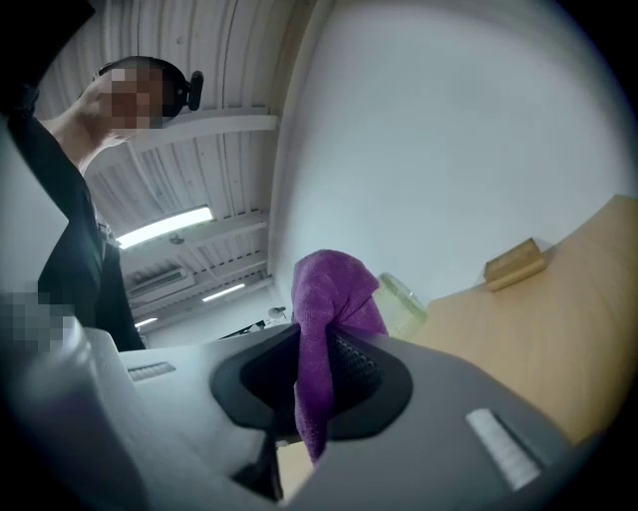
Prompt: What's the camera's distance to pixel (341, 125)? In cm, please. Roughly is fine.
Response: 78

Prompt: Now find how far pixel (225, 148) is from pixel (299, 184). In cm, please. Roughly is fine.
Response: 92

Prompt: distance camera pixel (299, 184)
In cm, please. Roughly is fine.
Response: 140

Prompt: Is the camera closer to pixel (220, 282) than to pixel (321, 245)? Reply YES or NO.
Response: NO.

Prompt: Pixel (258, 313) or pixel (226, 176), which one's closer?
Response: pixel (226, 176)

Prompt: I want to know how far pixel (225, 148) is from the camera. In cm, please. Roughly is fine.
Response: 129

